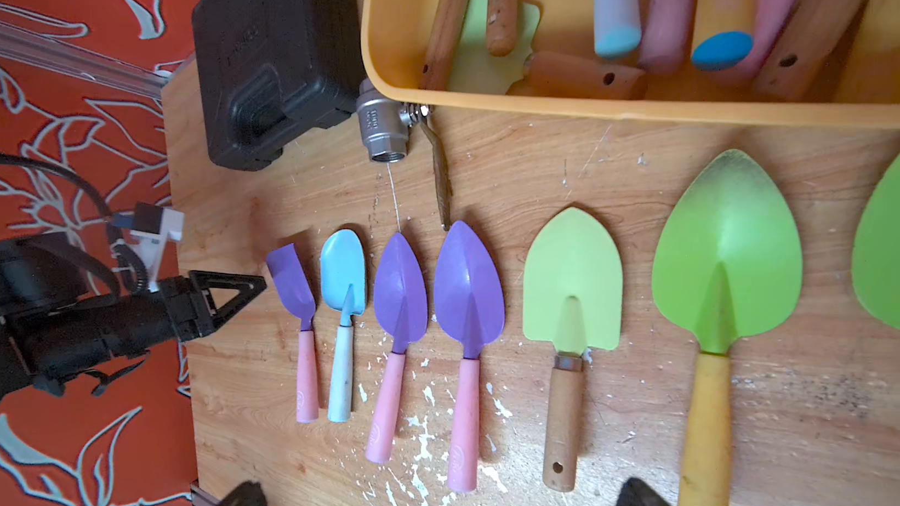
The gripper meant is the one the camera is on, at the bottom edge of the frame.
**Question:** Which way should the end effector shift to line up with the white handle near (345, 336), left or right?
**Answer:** Left

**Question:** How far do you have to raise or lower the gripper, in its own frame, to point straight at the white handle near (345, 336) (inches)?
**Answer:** Down by 6 in

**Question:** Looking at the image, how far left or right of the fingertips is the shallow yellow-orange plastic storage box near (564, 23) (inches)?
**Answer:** Right by 3 in

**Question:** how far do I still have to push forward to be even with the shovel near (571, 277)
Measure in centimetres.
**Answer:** ~19 cm

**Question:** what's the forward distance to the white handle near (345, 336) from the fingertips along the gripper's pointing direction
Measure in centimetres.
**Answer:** ~29 cm

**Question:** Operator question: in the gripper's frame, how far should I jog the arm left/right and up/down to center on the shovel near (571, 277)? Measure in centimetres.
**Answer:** Right by 10 cm / down by 3 cm

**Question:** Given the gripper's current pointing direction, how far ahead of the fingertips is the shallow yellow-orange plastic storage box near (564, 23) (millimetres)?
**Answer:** ~256 mm

